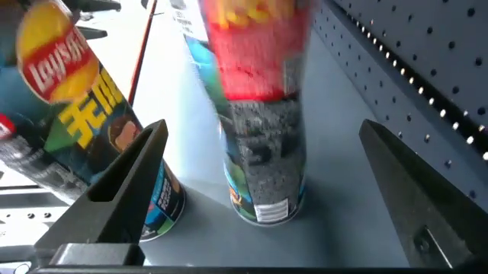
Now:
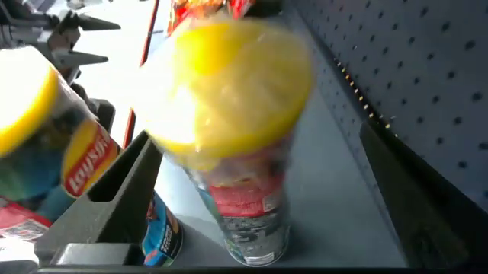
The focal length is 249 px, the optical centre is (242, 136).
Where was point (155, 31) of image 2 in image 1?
[156, 13]
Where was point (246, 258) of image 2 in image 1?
[257, 208]
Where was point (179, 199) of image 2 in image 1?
[180, 162]
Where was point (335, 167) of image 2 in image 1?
[352, 123]
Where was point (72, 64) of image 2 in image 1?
hidden
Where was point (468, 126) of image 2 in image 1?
out of view
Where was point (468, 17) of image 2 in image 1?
out of view
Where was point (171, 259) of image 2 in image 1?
[172, 222]
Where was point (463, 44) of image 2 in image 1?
out of view
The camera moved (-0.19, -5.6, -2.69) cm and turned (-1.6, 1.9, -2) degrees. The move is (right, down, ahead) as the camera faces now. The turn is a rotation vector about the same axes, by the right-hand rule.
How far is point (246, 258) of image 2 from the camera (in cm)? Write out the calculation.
In image 1: (257, 208)
Lens distortion: small
With the camera's turn undone = (257, 208) rotated by (1.6, -1.9, 2) degrees = (246, 201)
Shift in y = 201 − 258 = -57 px
Pixels from centre = 201 − 136 = 65 px
Depth = (focal length × move down − pixels from centre × move ahead) ÷ shift = (249 × (-5.6) − 65 × (-2.69)) ÷ (-57) = (-1394.4 − (-174.85)) ÷ (-57) = -1219.55 ÷ (-57) = 21.4 cm
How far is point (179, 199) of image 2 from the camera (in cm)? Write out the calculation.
In image 1: (180, 162)
Lens distortion: small
With the camera's turn undone = (180, 162) rotated by (1.6, -1.9, 2) degrees = (171, 153)
Shift in y = 153 − 199 = -46 px
Pixels from centre = 153 − 136 = 17 px
Depth = (focal length × move down − pixels from centre × move ahead) ÷ shift = (249 × (-5.6) − 17 × (-2.69)) ÷ (-46) = (-1394.4 − (-45.73)) ÷ (-46) = -1348.67 ÷ (-46) = 29.3 cm
